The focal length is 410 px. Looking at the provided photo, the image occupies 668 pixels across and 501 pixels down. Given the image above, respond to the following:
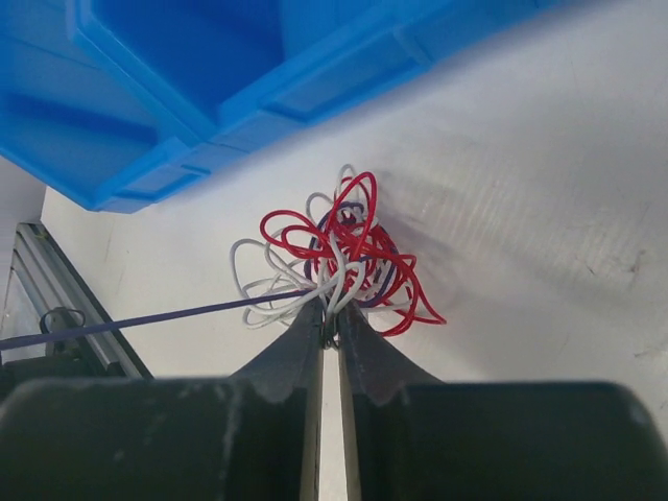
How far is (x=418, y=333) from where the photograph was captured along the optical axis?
7.52 inches

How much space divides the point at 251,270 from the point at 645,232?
0.679 feet

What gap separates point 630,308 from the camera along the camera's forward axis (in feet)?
0.46

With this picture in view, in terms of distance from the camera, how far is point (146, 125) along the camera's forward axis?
1.084 ft

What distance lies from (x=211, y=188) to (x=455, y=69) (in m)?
0.19

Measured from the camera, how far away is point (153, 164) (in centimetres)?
24.0

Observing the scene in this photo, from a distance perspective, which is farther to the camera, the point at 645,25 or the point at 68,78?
the point at 68,78

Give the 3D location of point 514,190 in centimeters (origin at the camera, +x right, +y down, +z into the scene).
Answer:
(7.3, -2.7, 16.6)

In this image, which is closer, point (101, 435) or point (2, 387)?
point (101, 435)

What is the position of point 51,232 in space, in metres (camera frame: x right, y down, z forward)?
(-0.360, -0.030, 0.512)

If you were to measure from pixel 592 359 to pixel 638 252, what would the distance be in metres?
0.04

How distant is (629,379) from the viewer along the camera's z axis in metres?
0.14

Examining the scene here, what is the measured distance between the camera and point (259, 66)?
0.23 meters

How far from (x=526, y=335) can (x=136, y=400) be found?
160 millimetres

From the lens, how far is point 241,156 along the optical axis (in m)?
0.23

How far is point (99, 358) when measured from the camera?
15.85 inches

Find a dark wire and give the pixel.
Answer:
(157, 319)

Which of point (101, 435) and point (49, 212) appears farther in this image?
point (49, 212)
